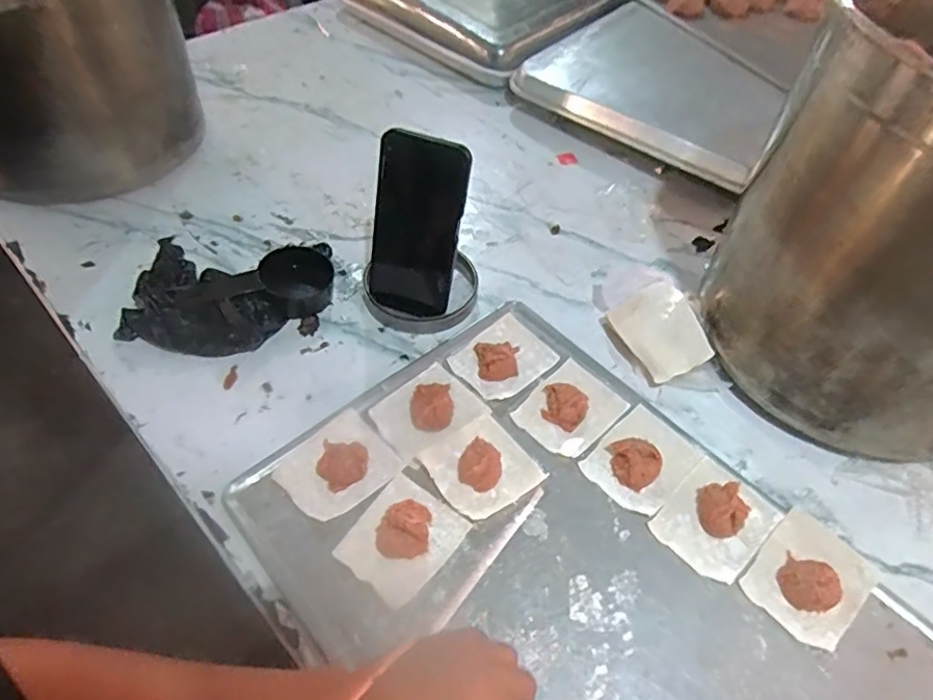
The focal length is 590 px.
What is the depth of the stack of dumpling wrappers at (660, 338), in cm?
57.2
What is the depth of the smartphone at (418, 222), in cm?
54.6
